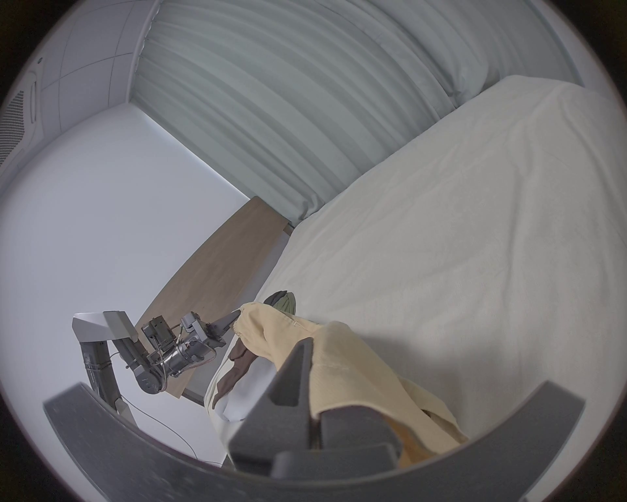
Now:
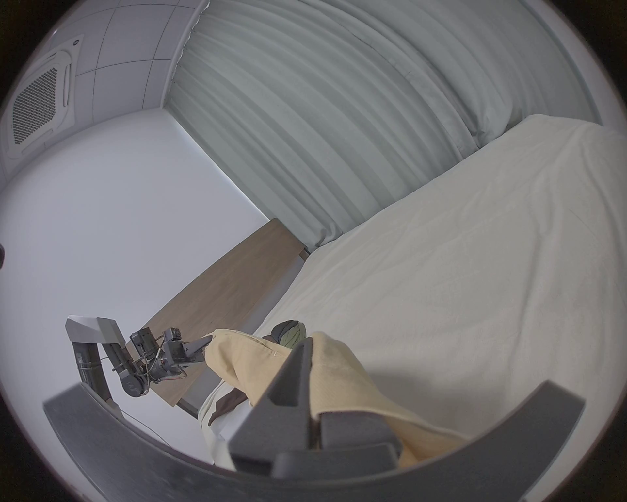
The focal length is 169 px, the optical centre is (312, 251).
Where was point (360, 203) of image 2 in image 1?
[340, 172]
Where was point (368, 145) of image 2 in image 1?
[342, 111]
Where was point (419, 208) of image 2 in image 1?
[398, 167]
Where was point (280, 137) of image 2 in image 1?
[251, 112]
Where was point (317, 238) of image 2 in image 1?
[300, 211]
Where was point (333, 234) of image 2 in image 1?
[316, 206]
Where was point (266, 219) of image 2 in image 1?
[247, 198]
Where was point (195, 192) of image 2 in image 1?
[170, 181]
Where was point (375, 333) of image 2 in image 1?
[361, 288]
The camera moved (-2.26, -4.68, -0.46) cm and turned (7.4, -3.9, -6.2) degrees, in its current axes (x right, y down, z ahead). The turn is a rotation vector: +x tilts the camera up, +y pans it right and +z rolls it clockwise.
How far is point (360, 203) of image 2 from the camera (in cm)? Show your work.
Same point in image 1: (340, 172)
Lens distortion: small
Corrected for the turn = (340, 172) rotated by (-7.4, 3.9, 6.2) degrees = (357, 200)
Shift in x = 357 - 360 = -3 px, too small to triangulate
Depth by eye ≈ 114.9 cm
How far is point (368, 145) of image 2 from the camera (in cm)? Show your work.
Same point in image 1: (342, 111)
Lens distortion: too large to triangulate
Depth by eye ≈ 91.0 cm
